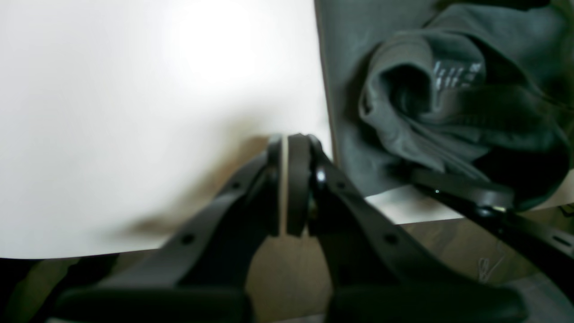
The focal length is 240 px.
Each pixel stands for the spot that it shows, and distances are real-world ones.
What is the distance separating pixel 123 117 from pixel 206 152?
54mm

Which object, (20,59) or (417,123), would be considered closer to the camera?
(20,59)

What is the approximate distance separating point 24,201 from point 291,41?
0.203m

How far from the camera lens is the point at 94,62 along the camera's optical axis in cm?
13.8

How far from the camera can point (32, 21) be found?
0.126 metres

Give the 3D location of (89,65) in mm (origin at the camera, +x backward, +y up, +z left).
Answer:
(-138, 56, 116)

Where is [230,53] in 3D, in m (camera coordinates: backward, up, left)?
(-0.151, 0.069, 0.038)

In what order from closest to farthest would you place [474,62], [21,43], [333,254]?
[333,254] < [21,43] < [474,62]

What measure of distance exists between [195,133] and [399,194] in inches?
6.91

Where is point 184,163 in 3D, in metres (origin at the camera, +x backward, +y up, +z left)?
(-0.169, 0.001, 0.074)

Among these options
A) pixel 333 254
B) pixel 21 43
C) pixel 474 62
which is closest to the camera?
pixel 333 254

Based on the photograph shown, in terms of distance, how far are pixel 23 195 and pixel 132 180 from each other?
0.219 feet

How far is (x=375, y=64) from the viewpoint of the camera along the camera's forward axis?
158mm

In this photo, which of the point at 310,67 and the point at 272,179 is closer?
the point at 272,179

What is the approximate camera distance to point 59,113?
143 mm

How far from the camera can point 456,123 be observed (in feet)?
0.658

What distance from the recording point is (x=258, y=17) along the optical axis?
0.484 feet

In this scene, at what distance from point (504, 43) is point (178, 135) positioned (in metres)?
0.253

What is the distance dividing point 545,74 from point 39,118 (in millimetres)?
371

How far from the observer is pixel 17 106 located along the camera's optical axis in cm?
13.8

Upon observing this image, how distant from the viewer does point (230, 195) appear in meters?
0.084

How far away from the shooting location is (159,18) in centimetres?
13.7
